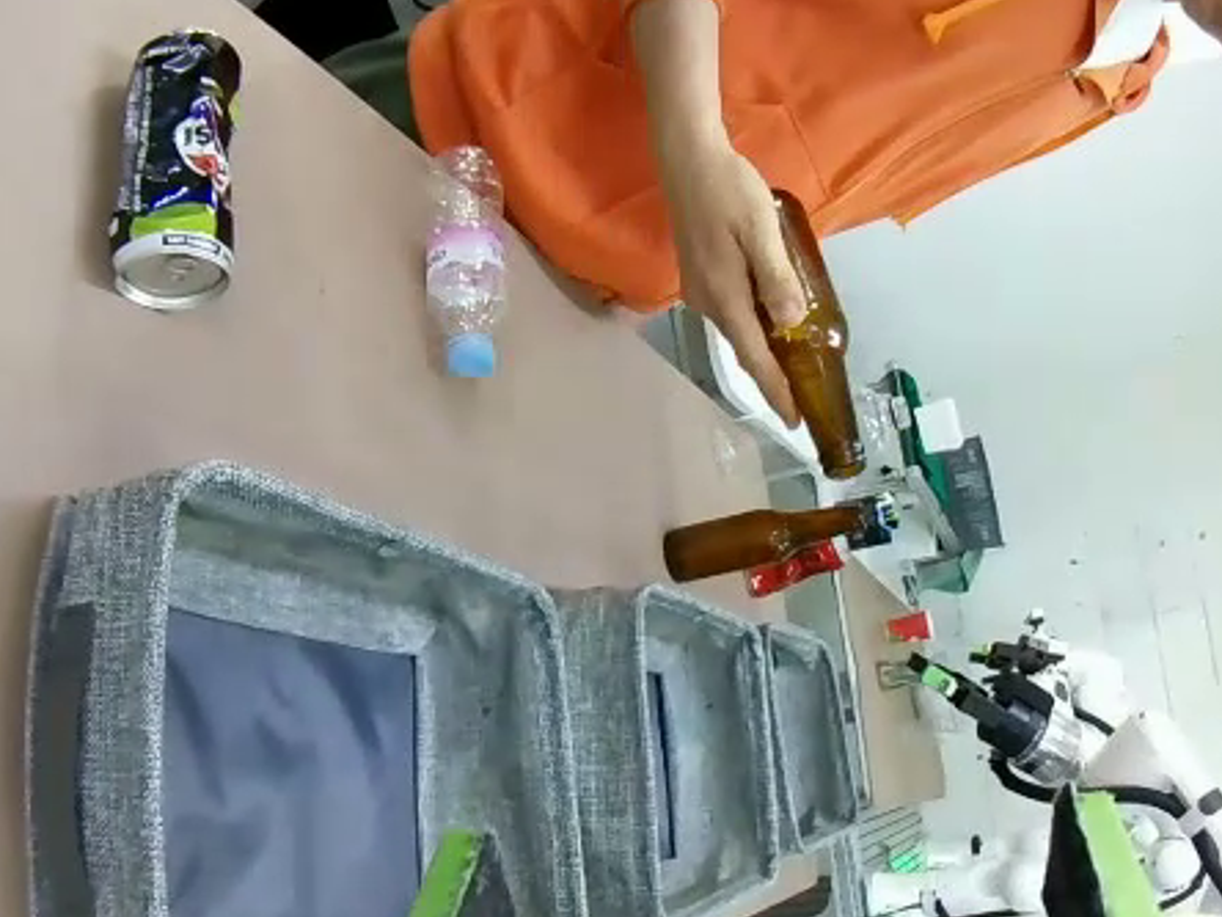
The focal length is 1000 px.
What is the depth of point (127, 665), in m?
0.30
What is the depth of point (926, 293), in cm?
307.7
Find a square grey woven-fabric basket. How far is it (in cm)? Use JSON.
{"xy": [213, 541], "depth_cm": 40.6}
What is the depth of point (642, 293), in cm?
90.3
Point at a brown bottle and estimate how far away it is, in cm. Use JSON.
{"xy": [758, 538], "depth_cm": 91.2}
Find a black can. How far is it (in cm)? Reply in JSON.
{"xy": [172, 235], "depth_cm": 38.4}
